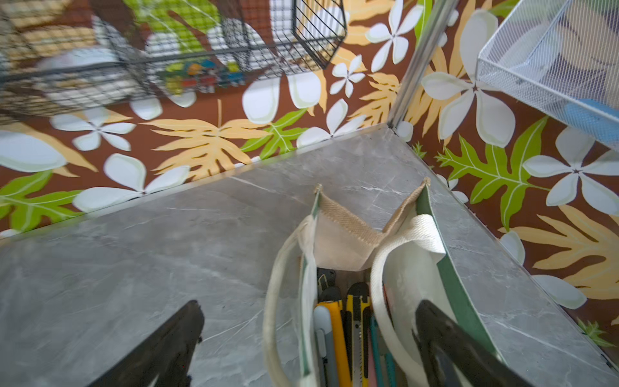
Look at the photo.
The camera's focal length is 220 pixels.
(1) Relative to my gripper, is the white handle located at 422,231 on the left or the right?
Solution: right
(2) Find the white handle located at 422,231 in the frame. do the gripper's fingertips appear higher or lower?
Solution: lower
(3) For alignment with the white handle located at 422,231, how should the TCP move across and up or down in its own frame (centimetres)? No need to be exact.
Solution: 12 centimetres right, 5 centimetres down
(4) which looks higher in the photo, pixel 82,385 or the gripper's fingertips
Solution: the gripper's fingertips
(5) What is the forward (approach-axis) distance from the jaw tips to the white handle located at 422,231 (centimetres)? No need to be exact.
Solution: about 12 centimetres
